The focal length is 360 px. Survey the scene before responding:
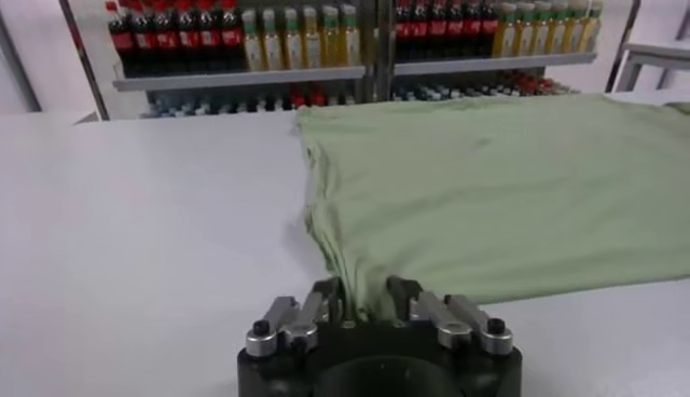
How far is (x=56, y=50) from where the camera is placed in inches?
70.61

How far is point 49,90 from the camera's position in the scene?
188.1 cm

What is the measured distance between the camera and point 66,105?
6.366 ft

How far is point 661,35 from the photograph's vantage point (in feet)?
7.10

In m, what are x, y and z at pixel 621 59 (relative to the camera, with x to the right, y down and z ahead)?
(1.082, -0.564, 1.378)

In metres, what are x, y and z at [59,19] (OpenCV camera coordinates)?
(-1.402, -0.904, 1.733)

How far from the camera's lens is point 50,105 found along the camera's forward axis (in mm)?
1919

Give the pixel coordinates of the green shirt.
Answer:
(507, 183)

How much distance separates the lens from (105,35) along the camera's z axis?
1.20 meters

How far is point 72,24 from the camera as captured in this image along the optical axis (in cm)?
107.5

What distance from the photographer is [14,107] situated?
182.3 cm
